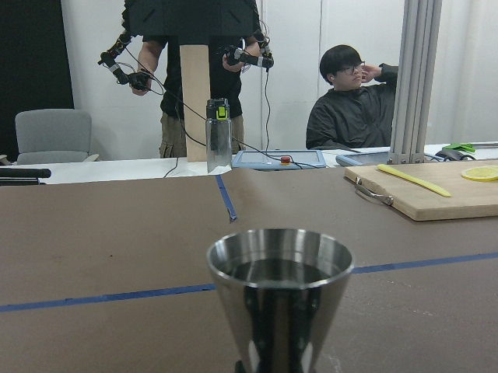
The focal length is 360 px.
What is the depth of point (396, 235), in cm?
43.0
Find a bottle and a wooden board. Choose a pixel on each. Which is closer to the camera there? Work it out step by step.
Bottle: at (219, 123), depth ≈ 92.7 cm
Wooden board: at (475, 198), depth ≈ 50.2 cm
Comparison: 50.2 < 92.7
Answer: wooden board
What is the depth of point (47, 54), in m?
2.189
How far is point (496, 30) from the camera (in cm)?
236.2
